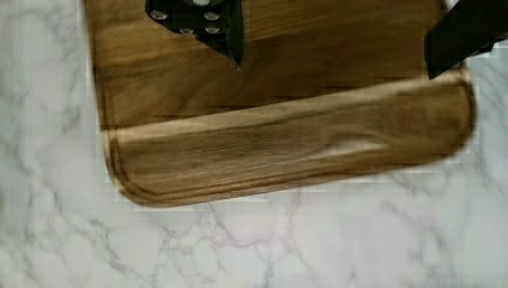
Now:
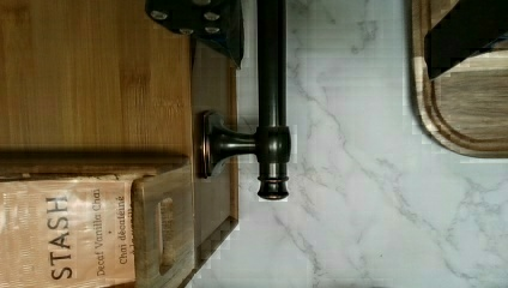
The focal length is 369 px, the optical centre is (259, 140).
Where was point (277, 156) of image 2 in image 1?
out of view
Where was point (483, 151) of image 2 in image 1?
[164, 202]
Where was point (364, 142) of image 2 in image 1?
[77, 205]
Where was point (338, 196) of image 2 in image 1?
[57, 258]
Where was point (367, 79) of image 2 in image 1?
[77, 151]
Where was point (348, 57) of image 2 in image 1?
[60, 134]
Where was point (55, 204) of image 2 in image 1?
out of view
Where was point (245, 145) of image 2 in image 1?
out of view
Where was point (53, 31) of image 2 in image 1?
out of view
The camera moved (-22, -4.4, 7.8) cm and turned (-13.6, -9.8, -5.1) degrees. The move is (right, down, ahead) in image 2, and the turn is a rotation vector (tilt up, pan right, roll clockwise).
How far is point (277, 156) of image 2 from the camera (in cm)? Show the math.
Same point in image 1: out of view, so can't triangulate
Depth ≈ 27.3 cm
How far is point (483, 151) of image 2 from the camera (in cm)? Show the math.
Same point in image 1: (164, 202)
Lens distortion: small
With the camera's turn undone = (164, 202) rotated by (13.6, 9.8, 5.1) degrees = (229, 108)
Shift in x = 229 - 483 = -254 px
Pixels from centre = 229 - 259 = -30 px
Depth = (focal length * move right - pixels from centre * move ahead) / shift = (369 * (-22) - (-30) * 7.8) / (-254) = (-8118 - (-234)) / (-254) = -7884 / (-254) = 31.0 cm
